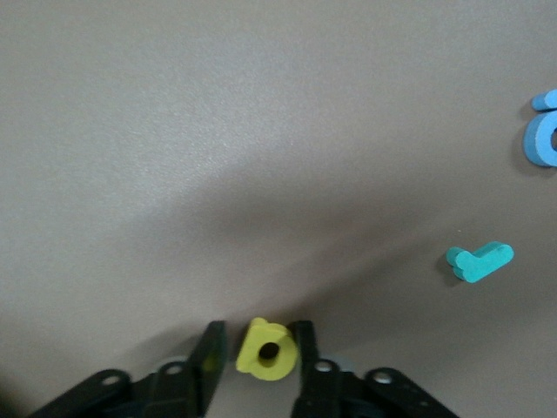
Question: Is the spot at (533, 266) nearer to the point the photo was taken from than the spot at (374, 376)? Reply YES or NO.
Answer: NO

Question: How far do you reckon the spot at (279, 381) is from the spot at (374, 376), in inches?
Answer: roughly 2.4 in

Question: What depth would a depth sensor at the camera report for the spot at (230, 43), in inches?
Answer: roughly 5.5 in

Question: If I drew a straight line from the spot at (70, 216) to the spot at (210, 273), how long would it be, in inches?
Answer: roughly 2.5 in

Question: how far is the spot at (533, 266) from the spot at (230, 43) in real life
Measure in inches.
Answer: roughly 6.7 in

